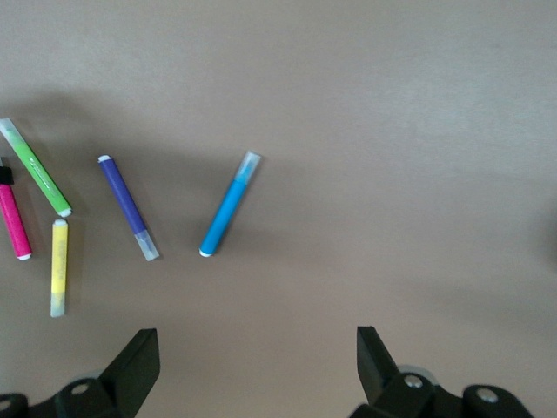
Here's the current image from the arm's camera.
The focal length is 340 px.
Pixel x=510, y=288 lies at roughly fourteen inches from the camera.
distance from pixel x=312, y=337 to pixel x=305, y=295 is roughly two inches
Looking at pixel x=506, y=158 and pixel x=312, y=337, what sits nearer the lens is pixel x=506, y=158.
